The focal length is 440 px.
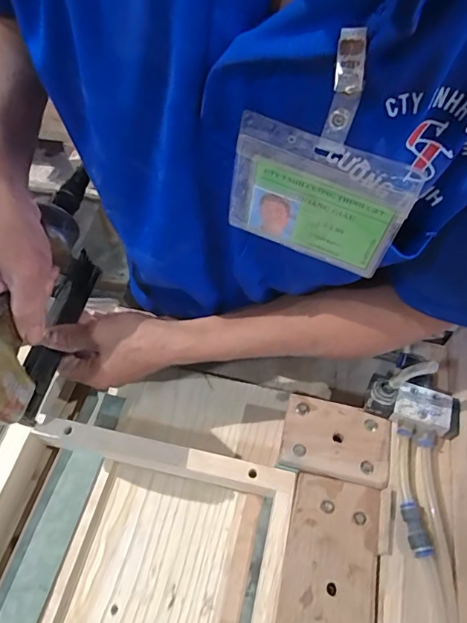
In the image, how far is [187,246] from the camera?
338 mm

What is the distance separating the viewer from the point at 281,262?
0.326 metres

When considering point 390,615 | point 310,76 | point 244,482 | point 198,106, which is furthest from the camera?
point 244,482

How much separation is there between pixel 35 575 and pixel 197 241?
34.9 centimetres

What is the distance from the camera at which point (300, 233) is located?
0.914 feet

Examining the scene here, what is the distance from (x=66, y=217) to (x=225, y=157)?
0.217 m

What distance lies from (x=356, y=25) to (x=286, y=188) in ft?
0.299

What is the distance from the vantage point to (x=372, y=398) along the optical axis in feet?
1.377

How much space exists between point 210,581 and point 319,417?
0.186 m

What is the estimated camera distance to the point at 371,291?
0.373 m

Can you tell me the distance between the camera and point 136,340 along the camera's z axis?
0.404 m

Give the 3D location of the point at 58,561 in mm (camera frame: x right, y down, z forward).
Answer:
(-167, 239, 418)

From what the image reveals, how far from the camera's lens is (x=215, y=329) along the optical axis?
0.408 m

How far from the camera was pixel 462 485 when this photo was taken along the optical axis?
367 mm

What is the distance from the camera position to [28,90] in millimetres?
375

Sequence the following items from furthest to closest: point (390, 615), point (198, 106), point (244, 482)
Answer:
point (244, 482) > point (390, 615) > point (198, 106)

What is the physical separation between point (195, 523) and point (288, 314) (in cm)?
23.5

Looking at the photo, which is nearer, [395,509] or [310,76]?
[310,76]

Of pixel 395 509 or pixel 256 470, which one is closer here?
pixel 395 509

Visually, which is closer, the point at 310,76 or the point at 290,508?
the point at 310,76

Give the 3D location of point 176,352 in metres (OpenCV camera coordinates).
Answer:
(-0.053, 0.038, 0.406)

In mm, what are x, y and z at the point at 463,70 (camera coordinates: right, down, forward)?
(102, -106, 193)

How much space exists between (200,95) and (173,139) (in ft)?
0.125
